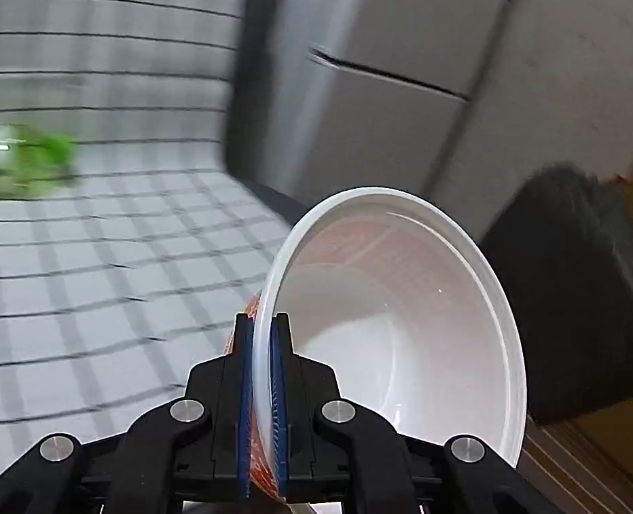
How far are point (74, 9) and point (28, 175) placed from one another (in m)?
0.168

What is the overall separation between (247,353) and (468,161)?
102.9 centimetres

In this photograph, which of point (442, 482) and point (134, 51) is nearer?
point (442, 482)

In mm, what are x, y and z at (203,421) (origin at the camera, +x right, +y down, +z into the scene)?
(-21, 33, 75)

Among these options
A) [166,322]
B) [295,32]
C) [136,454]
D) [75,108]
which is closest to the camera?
[136,454]

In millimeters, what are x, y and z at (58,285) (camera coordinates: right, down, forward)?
(-178, 23, 251)

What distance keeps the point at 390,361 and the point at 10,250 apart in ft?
0.904

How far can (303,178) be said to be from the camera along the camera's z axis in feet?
2.108

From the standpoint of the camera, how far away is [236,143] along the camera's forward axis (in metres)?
0.699

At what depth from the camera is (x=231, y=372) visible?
0.094 metres

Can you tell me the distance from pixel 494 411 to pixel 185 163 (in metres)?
0.421

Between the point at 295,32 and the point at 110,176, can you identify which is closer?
the point at 110,176

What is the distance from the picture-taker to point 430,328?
0.623ft

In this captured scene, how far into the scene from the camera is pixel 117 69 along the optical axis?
359mm

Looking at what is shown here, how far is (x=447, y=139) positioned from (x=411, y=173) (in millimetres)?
138

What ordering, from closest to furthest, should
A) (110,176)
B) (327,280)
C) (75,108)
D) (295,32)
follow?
1. (327,280)
2. (75,108)
3. (110,176)
4. (295,32)

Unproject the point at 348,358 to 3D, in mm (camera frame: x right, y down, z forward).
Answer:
(15, 45, 180)

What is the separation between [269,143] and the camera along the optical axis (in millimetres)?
650

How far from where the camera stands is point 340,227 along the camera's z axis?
16.3 centimetres

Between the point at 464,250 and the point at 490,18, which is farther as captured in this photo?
the point at 490,18

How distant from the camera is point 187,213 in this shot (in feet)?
1.294

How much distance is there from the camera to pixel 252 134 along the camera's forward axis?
2.199ft

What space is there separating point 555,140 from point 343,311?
913 mm
